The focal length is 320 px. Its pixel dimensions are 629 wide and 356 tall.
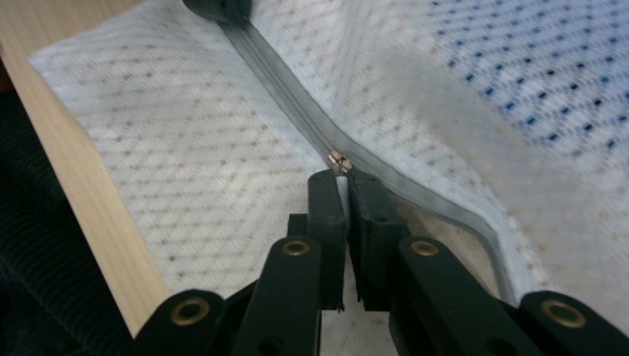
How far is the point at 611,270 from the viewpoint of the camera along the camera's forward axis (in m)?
0.103

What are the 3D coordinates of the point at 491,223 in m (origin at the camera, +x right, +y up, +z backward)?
(0.053, -0.014, -0.095)

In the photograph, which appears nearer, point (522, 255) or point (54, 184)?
point (522, 255)

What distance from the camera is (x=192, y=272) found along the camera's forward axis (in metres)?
0.116

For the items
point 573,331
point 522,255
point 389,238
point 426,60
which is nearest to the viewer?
point 573,331

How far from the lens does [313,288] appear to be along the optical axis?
0.180ft

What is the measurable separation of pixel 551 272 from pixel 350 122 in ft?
0.248

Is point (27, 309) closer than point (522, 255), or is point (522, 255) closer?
point (522, 255)

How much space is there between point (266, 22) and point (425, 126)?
7.5 cm

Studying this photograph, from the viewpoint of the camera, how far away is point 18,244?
122mm

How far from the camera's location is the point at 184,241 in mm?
118

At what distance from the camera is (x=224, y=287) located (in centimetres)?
11.0

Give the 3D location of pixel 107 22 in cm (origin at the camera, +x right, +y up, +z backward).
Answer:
(-9.0, 6.7, -13.9)

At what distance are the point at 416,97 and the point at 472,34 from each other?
0.032 metres

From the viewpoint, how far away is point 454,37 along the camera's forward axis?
12.0 cm

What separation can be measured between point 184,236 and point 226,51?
0.076 meters

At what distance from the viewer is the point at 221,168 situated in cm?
12.1

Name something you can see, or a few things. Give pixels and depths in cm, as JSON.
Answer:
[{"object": "small metal zipper slider", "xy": [340, 160], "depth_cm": 10.1}]
